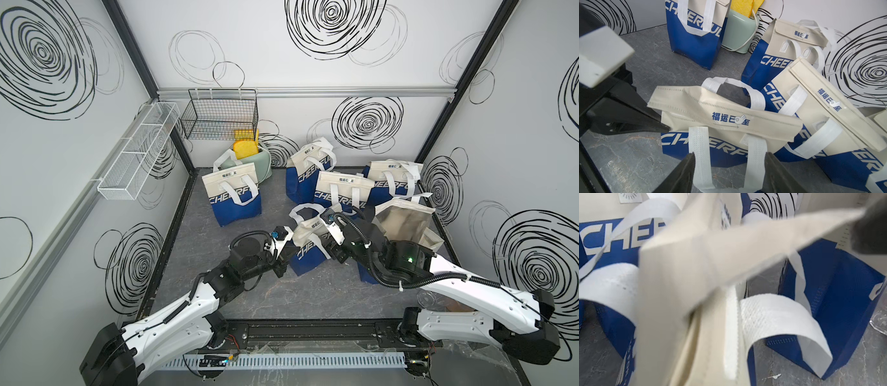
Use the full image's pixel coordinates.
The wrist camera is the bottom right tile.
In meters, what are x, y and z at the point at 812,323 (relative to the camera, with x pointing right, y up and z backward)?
(0.041, -0.017, -0.114)

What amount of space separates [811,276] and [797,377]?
15.6 cm

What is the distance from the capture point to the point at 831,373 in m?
0.342

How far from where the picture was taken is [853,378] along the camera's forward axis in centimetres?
35.7

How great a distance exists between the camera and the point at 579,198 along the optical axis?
237 mm

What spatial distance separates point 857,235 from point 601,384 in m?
0.346

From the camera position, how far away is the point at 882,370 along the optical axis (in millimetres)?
377

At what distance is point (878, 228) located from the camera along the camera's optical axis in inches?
3.12

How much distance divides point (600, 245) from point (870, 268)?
0.965ft

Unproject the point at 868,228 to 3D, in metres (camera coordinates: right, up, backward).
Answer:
(0.048, 0.019, -0.080)

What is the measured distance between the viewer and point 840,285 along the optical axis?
283mm

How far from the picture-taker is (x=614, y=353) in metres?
0.346

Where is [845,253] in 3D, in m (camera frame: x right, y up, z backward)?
(0.135, 0.039, -0.271)

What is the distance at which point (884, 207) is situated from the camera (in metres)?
0.076

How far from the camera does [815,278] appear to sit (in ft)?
0.977
